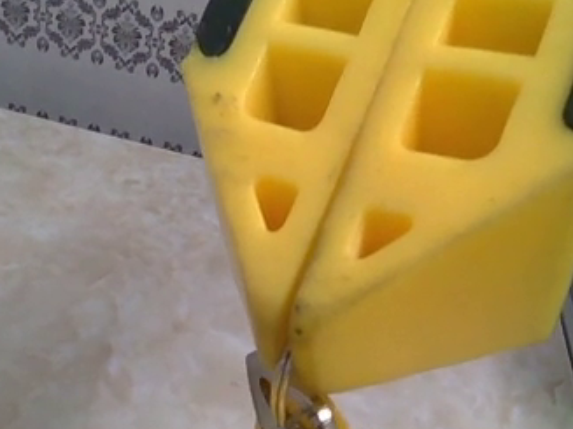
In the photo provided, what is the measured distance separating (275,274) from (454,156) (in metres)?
0.025

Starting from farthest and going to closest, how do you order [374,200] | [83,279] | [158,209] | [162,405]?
[158,209]
[83,279]
[162,405]
[374,200]

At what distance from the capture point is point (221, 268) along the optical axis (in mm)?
491

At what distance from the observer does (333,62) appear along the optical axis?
0.083 metres

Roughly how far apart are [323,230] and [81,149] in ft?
1.904

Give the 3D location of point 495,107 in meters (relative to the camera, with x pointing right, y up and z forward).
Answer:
(0.022, 0.011, 0.077)

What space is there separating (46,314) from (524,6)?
1.253 ft

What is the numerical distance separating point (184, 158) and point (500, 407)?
1.192 ft

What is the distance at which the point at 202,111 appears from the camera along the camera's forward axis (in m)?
0.084

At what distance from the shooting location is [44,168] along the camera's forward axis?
57.6 cm

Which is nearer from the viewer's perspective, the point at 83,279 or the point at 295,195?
the point at 295,195

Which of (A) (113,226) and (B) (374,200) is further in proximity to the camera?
(A) (113,226)

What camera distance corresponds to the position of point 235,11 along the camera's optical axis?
89 mm

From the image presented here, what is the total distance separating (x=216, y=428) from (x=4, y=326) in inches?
5.60

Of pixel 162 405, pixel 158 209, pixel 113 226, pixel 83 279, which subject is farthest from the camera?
pixel 158 209

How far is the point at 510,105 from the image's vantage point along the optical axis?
2.99 inches

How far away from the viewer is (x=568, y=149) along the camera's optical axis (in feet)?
0.231

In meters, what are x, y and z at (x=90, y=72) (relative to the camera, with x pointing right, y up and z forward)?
(-0.202, 0.144, 0.721)

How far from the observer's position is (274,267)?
0.073m

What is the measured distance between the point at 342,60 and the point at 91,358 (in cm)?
33.9

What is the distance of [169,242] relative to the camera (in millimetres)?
509

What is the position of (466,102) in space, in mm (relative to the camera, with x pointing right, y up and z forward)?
(20, 12, 78)

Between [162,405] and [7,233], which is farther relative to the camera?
[7,233]
